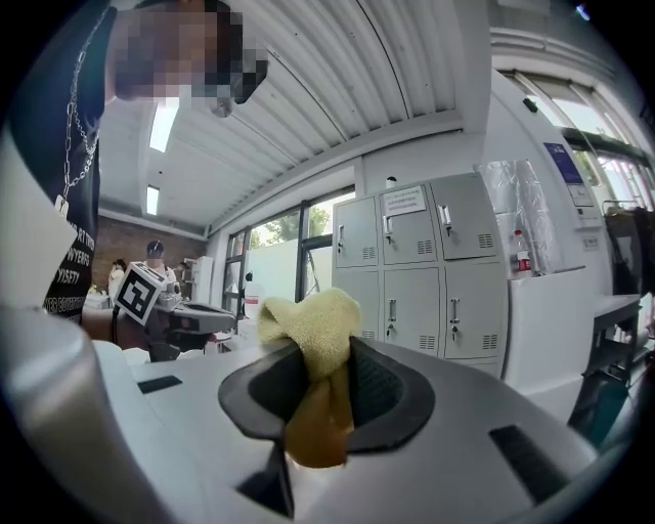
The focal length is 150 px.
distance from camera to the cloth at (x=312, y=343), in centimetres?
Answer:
8.3cm
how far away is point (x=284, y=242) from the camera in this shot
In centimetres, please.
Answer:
249.3cm
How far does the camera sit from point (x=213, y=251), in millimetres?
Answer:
3577mm
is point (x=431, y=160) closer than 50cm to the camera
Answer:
no
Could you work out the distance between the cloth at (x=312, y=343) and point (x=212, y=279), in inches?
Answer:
172.6in
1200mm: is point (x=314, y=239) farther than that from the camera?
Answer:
yes
